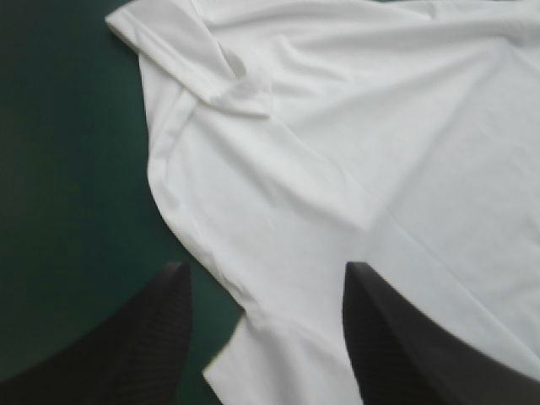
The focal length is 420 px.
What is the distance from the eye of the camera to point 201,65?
40.7 cm

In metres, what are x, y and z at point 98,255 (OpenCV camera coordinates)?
(-0.137, 0.060, 0.342)

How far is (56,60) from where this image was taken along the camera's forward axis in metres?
0.399

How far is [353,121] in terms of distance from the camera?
392mm

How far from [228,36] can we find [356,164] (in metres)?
0.182

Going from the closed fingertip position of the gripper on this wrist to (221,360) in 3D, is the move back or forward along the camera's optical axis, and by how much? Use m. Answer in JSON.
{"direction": "forward", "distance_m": 0.200}

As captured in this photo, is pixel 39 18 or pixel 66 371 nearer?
pixel 66 371

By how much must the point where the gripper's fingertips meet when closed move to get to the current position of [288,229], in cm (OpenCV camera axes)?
(1.7, 0.8, 23.1)

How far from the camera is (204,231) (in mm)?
346

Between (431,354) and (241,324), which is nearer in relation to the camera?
(431,354)

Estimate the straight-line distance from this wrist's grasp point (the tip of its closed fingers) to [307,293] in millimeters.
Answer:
230

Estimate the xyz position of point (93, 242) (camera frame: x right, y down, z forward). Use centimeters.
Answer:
(-14.3, 5.0, 34.6)

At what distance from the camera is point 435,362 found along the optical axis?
0.230 feet

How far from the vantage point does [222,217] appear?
1.137ft

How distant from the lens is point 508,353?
335 millimetres

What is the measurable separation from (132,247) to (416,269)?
23.5 cm

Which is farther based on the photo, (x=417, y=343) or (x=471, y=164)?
(x=471, y=164)

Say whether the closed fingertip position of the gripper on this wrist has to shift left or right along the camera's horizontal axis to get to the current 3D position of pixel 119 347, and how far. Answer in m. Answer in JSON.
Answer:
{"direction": "left", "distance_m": 0.028}

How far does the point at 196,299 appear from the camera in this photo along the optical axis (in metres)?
0.336

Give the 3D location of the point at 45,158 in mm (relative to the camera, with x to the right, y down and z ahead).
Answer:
(-192, -21, 367)

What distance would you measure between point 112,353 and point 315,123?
1.095 ft

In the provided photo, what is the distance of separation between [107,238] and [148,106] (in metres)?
0.123

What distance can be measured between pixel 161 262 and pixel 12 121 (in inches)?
7.41

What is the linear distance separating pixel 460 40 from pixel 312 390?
35.8 cm

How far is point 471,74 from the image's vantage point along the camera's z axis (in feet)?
1.371
